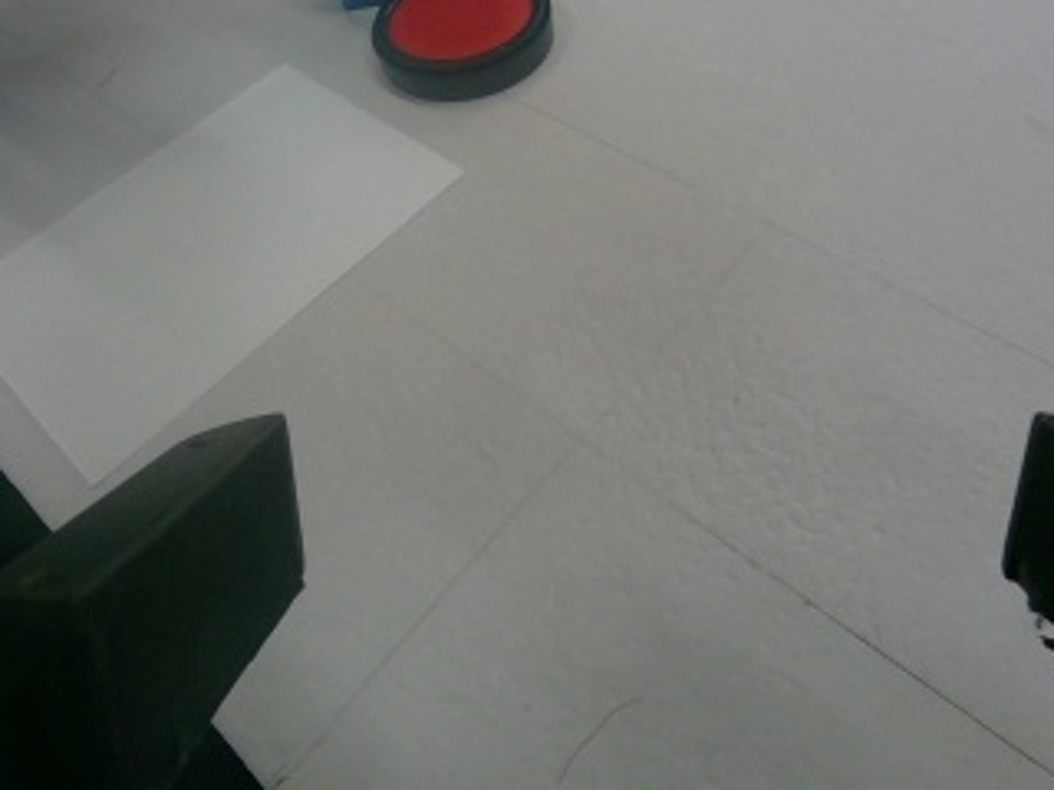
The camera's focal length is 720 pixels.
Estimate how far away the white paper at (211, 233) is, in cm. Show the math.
True size ~ 14.4 cm
Endpoints: (20, 393), (356, 113)
Size in pixels = sqrt((356 - 20)**2 + (393 - 113)**2) = 437 px
Distance from the camera = focal length * true size / size in pixels = 720 * 14.4 / 437 = 23.7 cm
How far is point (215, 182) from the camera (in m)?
0.253
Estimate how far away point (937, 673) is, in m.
0.155
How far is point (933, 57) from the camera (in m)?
0.251
